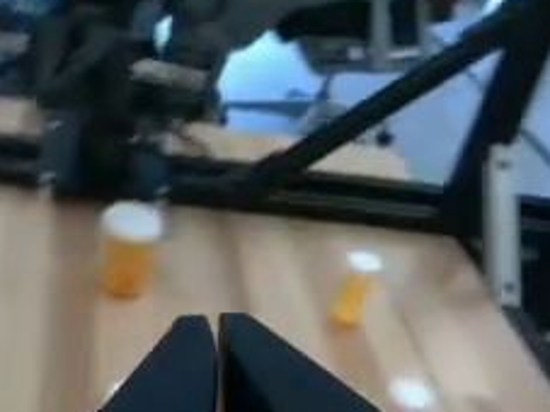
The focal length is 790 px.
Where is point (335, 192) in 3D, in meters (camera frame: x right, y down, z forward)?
(0.059, -0.013, 0.836)

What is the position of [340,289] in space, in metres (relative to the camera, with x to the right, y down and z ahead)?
(0.055, 0.074, 0.714)

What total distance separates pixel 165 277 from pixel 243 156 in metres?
0.27

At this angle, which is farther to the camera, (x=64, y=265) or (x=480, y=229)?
(x=480, y=229)

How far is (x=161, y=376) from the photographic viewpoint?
0.08 metres

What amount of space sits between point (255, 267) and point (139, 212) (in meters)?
0.14

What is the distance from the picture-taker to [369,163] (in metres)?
0.94

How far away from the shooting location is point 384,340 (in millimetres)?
667

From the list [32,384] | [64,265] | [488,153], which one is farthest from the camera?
[488,153]

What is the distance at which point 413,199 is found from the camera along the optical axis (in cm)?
86.0

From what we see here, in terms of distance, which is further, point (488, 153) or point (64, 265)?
point (488, 153)

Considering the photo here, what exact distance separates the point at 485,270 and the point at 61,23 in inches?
19.21

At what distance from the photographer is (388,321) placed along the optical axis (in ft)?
2.28

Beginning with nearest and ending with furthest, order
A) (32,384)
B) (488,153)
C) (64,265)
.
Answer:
(32,384), (64,265), (488,153)

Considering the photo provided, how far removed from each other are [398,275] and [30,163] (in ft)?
1.20

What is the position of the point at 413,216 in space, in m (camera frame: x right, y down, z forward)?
(0.137, 0.012, 0.838)

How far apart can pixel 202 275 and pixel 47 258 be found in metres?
0.13

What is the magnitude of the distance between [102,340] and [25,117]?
0.35m

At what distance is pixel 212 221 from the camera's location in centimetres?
75.6

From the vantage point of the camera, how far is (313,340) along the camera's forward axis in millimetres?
642

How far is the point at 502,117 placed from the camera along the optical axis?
788 mm

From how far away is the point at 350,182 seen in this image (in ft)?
2.79

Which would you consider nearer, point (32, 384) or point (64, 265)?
point (32, 384)
